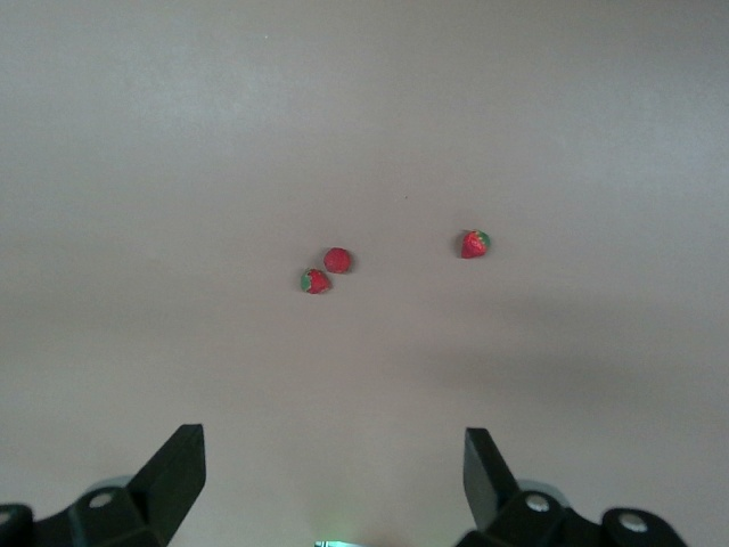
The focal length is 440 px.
Query: How far away does the spot at pixel <516, 95> sit from the point where this was shot? Reply in plain English.
Result: Looks like 50.7 centimeters.
Query: Please tell me the depth of the spot at pixel <663, 385> as seen from the camera. Reply in plain English.
Result: I'd say 58.2 centimeters.
Query: From this vantage point, how far off is the spot at pixel <191, 312>? Reply in plain English.
Result: The camera is 58.3 centimeters from the spot at pixel <191, 312>.
Query: What's the z-distance of the spot at pixel <578, 360> from the camera? Reply in plain English.
Result: About 57.9 centimeters from the camera.
Query: what is distance of the spot at pixel <70, 144> to the camera
Reply in plain English.
Result: Approximately 53.8 centimeters.
